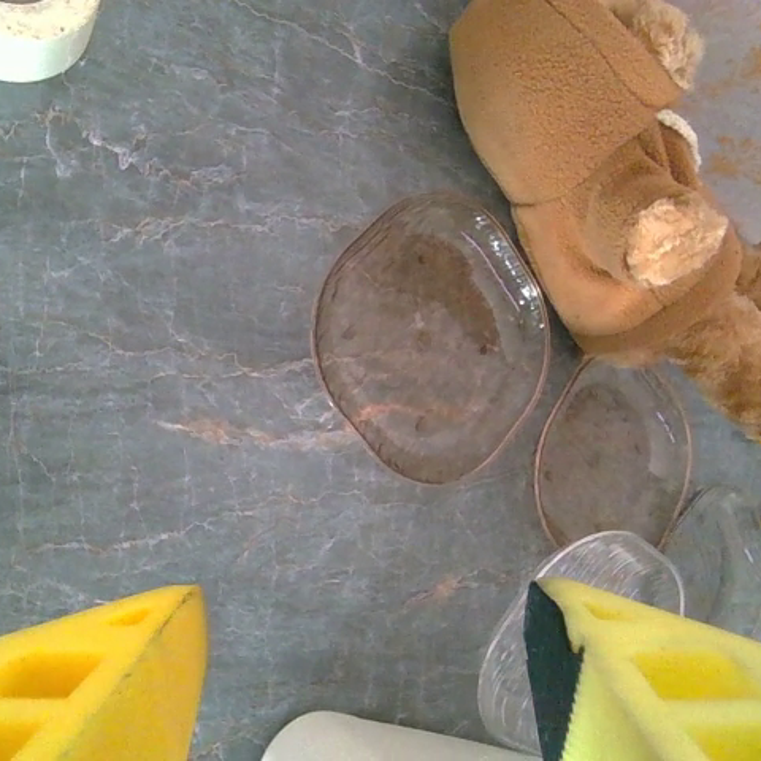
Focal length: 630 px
Q: Would you agree or disagree with calling it a mistake to say the teddy bear is right of the gripper from the camera's view?
A: Disagree.
Q: If the image centre were the origin and the x-axis pointed right, would the white tape roll's x value be negative or positive?
A: Negative.
Q: To widen the gap between the teddy bear and the white tape roll by nudging only the white tape roll, which side of the white tape roll do you touch, left or right, in the camera's view?
A: Right.
